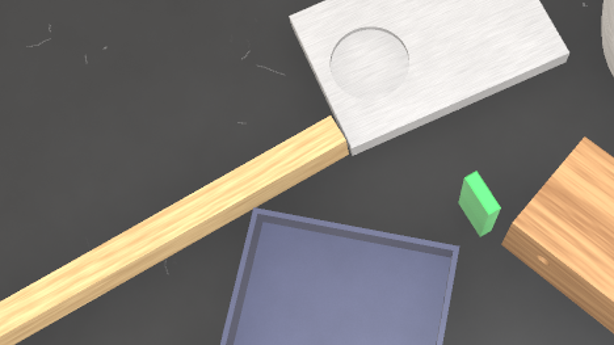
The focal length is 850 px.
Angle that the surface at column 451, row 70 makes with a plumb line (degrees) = 90
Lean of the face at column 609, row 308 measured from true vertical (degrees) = 0
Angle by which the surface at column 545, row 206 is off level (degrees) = 0
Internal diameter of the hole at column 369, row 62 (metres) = 0.046
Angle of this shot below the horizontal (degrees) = 72
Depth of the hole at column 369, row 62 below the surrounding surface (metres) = 0.004
